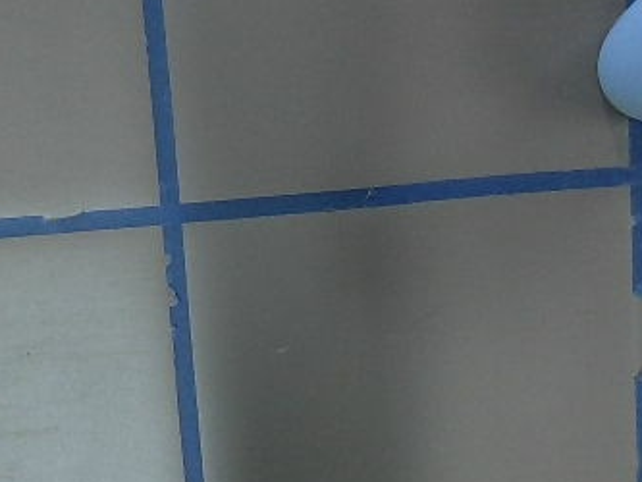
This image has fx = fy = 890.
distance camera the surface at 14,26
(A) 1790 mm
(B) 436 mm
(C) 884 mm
B
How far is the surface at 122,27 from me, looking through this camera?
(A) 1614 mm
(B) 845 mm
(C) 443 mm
C
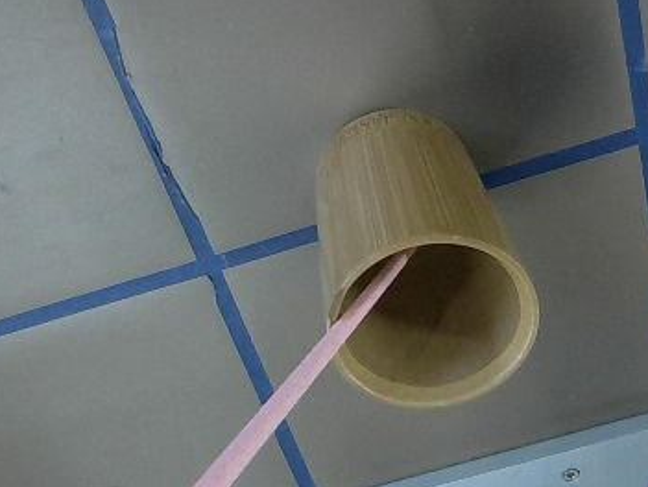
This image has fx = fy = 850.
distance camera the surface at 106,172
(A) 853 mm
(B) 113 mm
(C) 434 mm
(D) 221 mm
C
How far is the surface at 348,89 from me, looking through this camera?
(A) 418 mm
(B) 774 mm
A
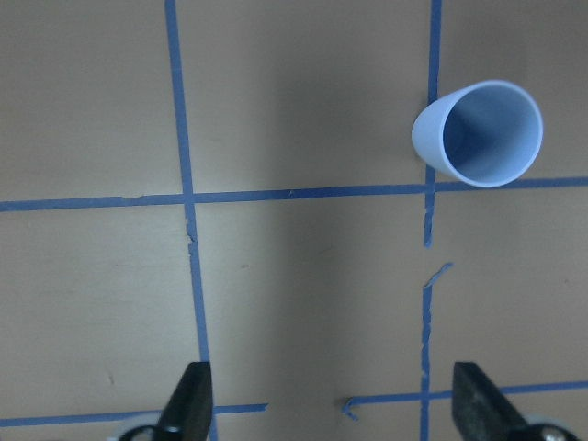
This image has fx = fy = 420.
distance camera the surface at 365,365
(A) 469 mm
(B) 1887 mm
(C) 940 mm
A
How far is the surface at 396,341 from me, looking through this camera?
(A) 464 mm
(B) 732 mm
A
